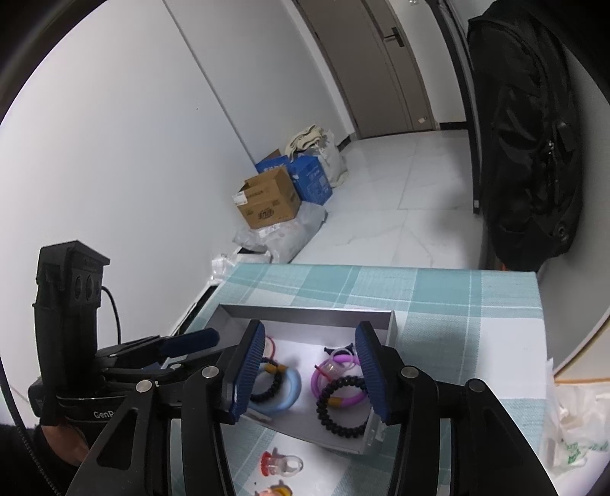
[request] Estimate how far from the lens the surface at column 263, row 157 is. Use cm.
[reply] It's roughly 130.8 centimeters from the lens.
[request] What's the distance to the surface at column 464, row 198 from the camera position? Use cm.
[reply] Roughly 91.6 centimeters.
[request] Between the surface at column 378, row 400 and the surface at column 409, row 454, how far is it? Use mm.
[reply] Roughly 31 millimeters.
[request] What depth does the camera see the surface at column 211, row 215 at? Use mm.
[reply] The camera is 1070 millimeters from the surface at column 211, row 215.
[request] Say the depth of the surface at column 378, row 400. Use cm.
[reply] Around 7.1 centimeters.
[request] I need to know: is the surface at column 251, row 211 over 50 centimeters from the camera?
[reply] Yes
